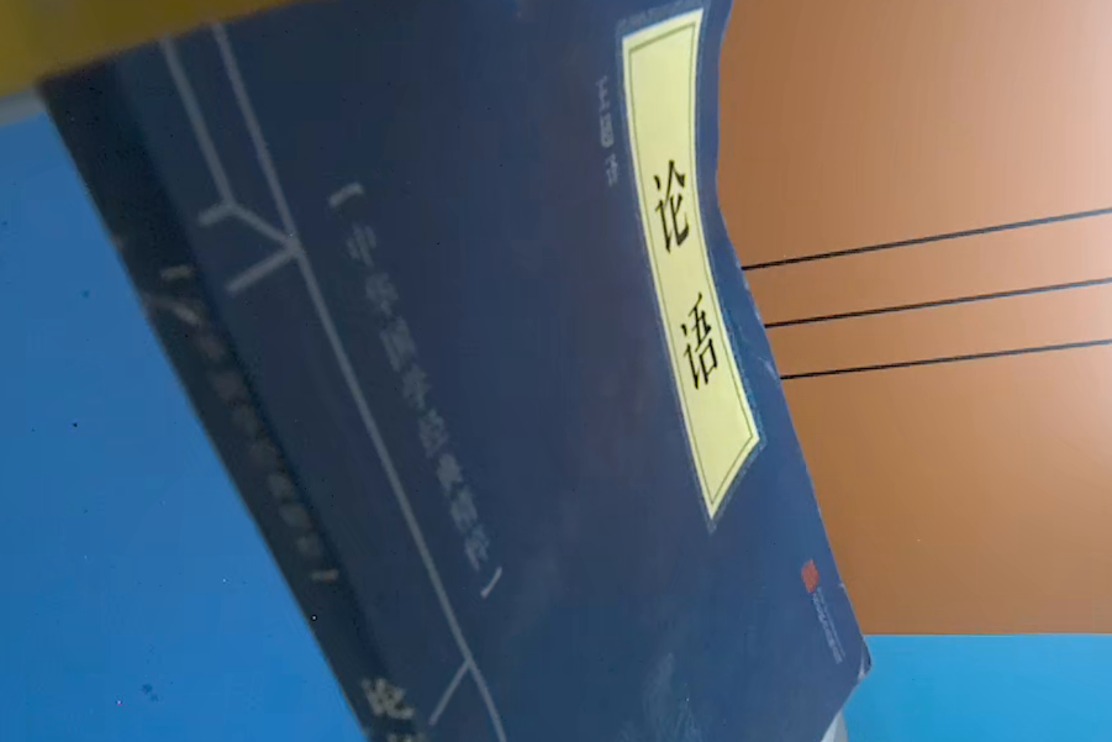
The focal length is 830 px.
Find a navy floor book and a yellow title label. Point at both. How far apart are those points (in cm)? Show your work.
Navy floor book: at (415, 357), depth ≈ 9.2 cm
Yellow title label: at (662, 48), depth ≈ 14.8 cm
Gap across the image ≈ 6.2 cm
Depth gap = 14.8 − 9.2 = 5.6 cm
Distance = √(gap across the image² + depth gap²) = √(6.2² + 5.6²) = 8.4 cm
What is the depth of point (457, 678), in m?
0.097
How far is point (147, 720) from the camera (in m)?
0.370
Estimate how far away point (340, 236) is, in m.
0.082
